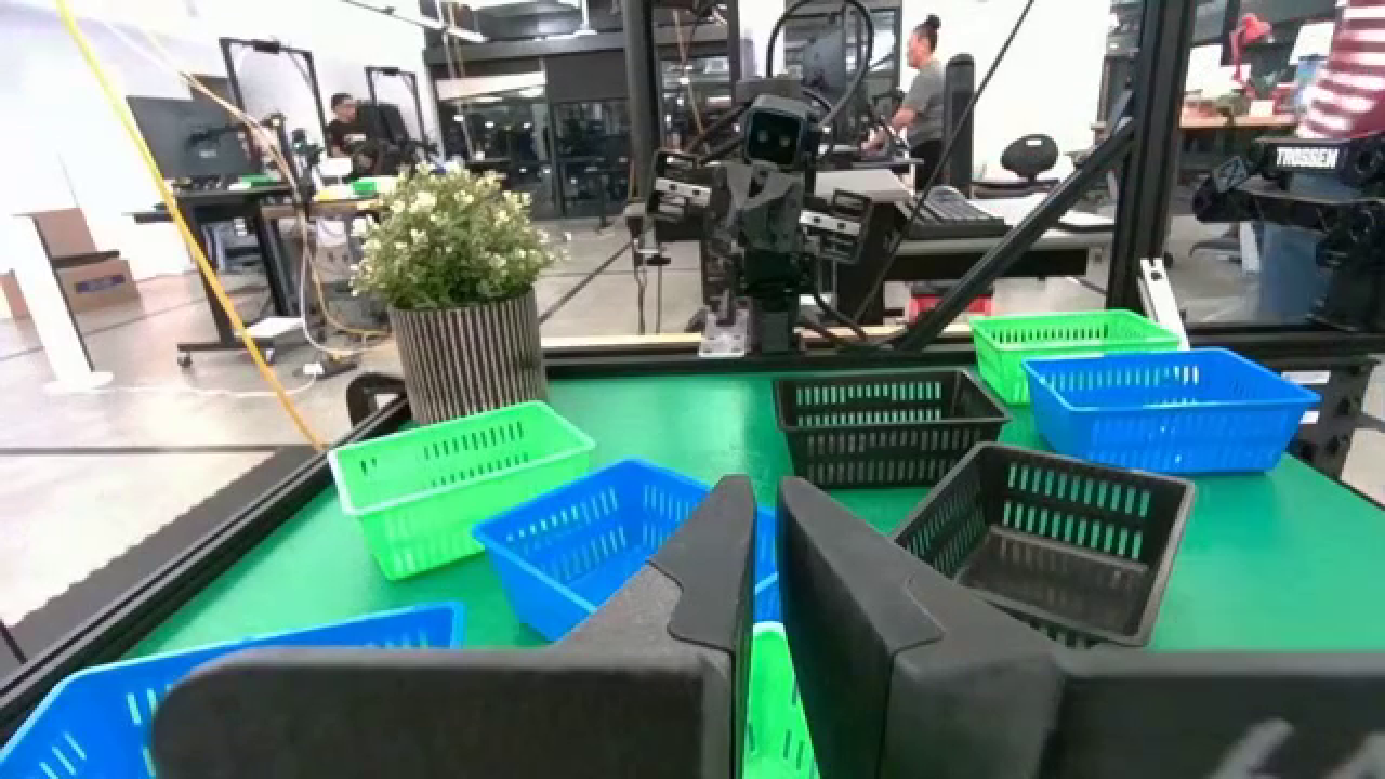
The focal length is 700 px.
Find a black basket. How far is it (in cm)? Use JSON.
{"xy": [881, 429], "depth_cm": 45.9}
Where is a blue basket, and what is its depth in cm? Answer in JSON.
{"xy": [1171, 412], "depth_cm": 45.4}
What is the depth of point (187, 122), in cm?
346.5
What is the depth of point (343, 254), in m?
4.349
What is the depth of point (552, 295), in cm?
454.4
